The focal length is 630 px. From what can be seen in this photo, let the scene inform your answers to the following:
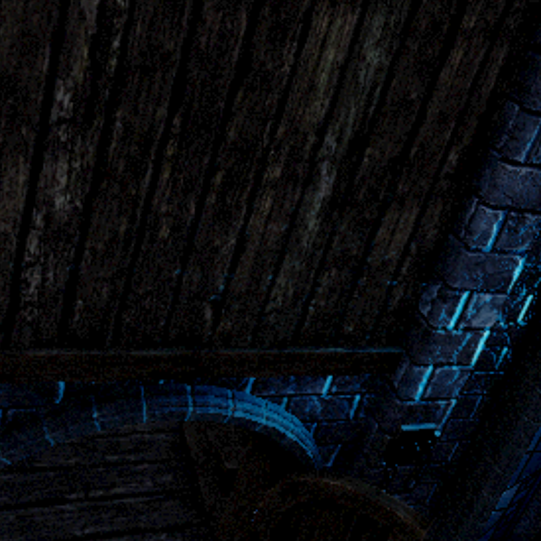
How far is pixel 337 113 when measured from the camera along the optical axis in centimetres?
263

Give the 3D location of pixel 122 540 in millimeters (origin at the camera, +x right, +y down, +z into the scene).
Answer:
(-1265, 2220, 5882)

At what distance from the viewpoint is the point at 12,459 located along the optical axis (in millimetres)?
2944

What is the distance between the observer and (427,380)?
11.9 feet

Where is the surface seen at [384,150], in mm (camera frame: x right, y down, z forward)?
(522, -562, 2829)

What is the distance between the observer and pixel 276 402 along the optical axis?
356cm

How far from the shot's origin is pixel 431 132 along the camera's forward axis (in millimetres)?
2866

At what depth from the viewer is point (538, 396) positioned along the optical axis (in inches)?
149

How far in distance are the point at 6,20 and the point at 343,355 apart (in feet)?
7.57

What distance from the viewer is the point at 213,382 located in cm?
331

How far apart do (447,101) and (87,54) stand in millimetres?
1607

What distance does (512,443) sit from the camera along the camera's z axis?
13.0ft

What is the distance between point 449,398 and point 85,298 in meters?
2.18

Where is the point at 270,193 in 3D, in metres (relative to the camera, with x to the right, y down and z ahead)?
(0.00, -0.35, 2.74)

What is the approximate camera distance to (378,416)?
3.81m

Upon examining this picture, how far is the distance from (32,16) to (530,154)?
2.28m
